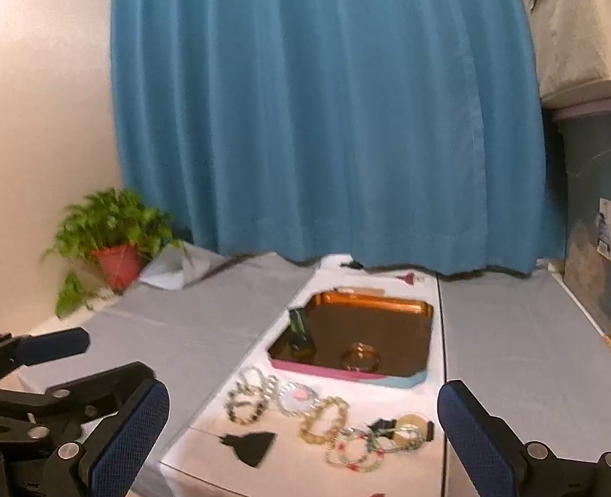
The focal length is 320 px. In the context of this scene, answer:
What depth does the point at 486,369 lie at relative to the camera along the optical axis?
1.323 ft

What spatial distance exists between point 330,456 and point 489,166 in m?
0.677

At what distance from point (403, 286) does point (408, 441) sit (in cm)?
45.3

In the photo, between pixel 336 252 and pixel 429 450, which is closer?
pixel 429 450

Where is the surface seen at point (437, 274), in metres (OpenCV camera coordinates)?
(0.339, 0.061, 0.771)

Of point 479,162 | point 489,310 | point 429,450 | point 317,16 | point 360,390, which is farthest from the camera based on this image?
point 317,16

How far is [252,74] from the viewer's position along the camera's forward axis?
82.1cm

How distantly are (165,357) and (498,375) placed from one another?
0.557 metres

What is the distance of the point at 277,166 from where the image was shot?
84.6 cm

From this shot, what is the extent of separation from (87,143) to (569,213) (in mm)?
1419

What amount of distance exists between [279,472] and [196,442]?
0.117 metres

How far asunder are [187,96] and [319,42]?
404 millimetres

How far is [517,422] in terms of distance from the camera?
293 millimetres

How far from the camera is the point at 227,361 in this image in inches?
19.65

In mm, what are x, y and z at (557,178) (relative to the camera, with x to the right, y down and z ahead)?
(631, -200, 613)

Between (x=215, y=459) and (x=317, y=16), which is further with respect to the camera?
(x=317, y=16)

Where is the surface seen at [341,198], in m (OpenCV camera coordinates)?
(0.095, -0.133, 0.842)

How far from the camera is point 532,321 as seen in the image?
49.8 cm

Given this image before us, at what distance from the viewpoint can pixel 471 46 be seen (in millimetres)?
564

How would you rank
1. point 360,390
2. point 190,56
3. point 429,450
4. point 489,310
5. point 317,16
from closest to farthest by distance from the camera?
1. point 429,450
2. point 360,390
3. point 489,310
4. point 317,16
5. point 190,56

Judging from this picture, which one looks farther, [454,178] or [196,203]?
[196,203]

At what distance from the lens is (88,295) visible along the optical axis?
828mm

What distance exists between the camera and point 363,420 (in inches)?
13.78
